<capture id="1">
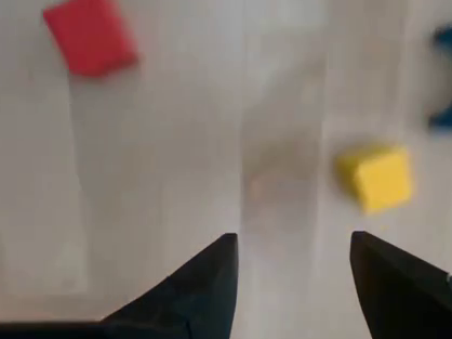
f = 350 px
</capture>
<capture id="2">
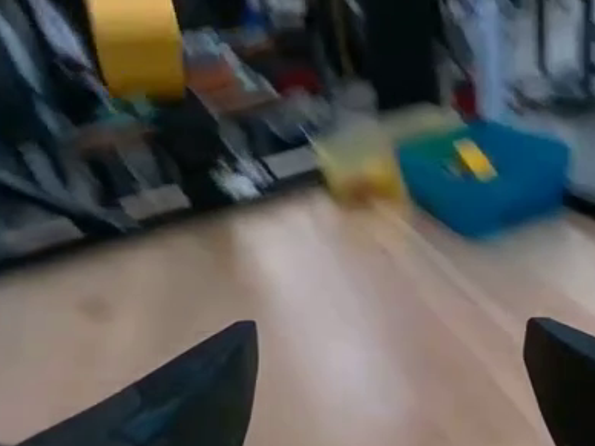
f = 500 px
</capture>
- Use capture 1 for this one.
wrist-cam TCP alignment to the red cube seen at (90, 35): 0.088 m left / 0.069 m up
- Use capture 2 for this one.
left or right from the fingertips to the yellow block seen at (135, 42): left
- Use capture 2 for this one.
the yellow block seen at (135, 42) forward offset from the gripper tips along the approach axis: 0.105 m
